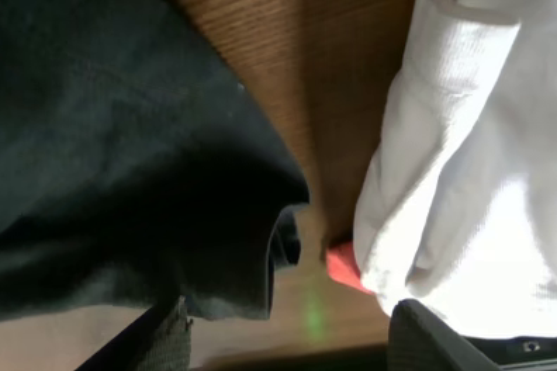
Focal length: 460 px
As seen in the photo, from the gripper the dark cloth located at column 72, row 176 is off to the left.
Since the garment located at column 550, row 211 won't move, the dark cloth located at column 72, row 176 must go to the right in the image to meet it.
